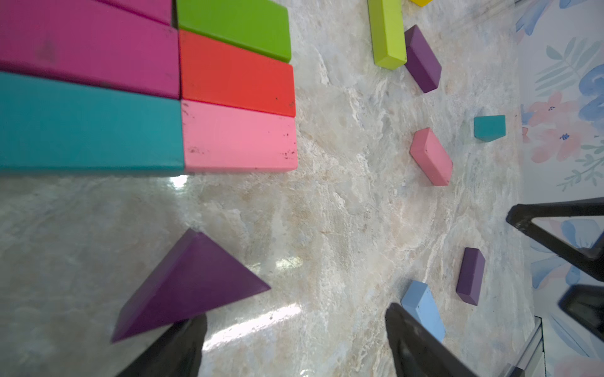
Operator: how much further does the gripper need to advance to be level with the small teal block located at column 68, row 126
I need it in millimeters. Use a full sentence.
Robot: In the gripper's forward direction, the gap from the tips to the small teal block located at column 68, row 126 measures 13 mm.
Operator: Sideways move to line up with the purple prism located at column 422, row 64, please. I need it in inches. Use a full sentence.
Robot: Centering the tool tip on the purple prism located at column 422, row 64 calls for a sideways translation of 5.0 in right.
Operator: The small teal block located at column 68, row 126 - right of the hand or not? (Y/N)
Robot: N
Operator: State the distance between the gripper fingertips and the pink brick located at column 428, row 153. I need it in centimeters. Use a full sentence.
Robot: Distance from the claw tips to the pink brick located at column 428, row 153 is estimated at 19.5 cm.
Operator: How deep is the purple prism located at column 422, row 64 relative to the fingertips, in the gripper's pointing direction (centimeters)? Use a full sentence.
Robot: Counting only the direction the gripper points, the purple prism located at column 422, row 64 is ahead of the jaw tips by 18.4 cm.
